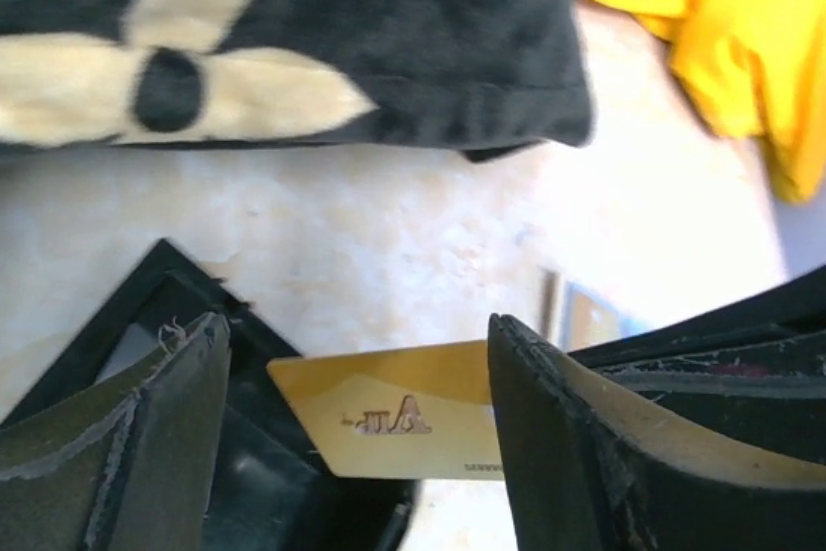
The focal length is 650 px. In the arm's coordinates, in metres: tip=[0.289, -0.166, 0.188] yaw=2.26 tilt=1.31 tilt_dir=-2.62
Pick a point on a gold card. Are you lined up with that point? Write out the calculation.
Gold card: at (391, 408)
Where the gripper would land if it went straight down: (142, 417)
Offset right in the picture ≈ 0.041 m
Offset up in the picture ≈ -0.008 m
Picture right, in the arm's axes = (cos(yaw), sin(yaw)) = (cos(2.26), sin(2.26)) = (-0.636, 0.772)
Picture up, in the arm's axes = (-sin(yaw), cos(yaw)) = (-0.772, -0.636)
Move = offset right × picture right + offset up × picture up = 0.041 × (-0.636, 0.772) + (-0.008) × (-0.772, -0.636) = (-0.020, 0.037) m
Goal = tip + move = (0.289, -0.166) + (-0.020, 0.037) = (0.269, -0.129) m
Length of the move = √((-0.020)² + 0.037²) = 0.042 m
Lined up (within 0.02 m)? 0.042 ≥ 0.02, so no
